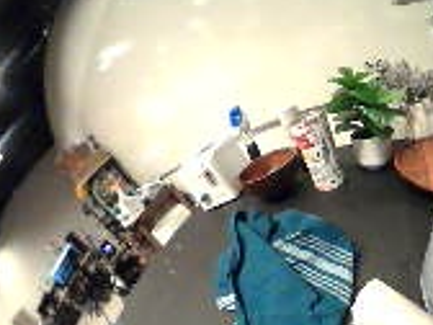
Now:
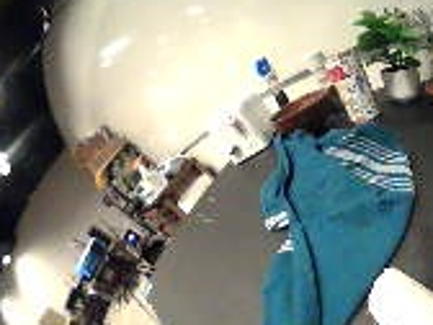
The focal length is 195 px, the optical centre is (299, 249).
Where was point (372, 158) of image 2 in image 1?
[318, 255]
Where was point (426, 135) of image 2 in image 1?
[383, 219]
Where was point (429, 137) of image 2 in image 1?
[385, 223]
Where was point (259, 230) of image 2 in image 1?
[213, 303]
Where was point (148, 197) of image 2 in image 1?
[124, 220]
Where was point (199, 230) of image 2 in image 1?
[163, 281]
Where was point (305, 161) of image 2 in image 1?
[254, 250]
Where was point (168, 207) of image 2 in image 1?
[143, 233]
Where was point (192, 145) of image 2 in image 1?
[170, 172]
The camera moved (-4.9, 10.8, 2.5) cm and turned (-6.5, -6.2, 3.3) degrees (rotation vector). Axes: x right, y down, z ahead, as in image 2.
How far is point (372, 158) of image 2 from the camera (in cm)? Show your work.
In image 1: (318, 255)
Lens distortion: too large to triangulate
Depth by eye ≈ 26.7 cm
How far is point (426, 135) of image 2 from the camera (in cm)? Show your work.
In image 1: (383, 219)
Lens distortion: too large to triangulate
Depth by eye ≈ 28.4 cm
